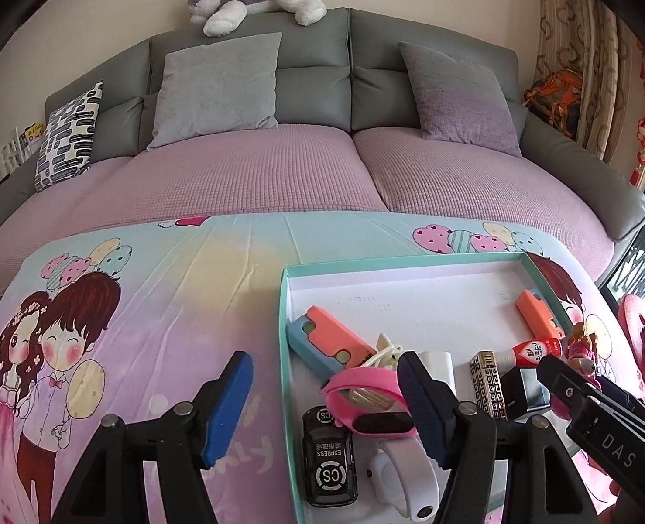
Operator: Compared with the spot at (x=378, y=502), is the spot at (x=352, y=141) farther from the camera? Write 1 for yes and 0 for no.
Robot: 1
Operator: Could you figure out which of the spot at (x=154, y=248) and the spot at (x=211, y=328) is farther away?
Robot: the spot at (x=154, y=248)
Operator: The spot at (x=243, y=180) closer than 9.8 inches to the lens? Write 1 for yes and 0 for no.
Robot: 0
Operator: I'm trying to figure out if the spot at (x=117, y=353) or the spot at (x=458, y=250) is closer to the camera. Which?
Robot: the spot at (x=117, y=353)
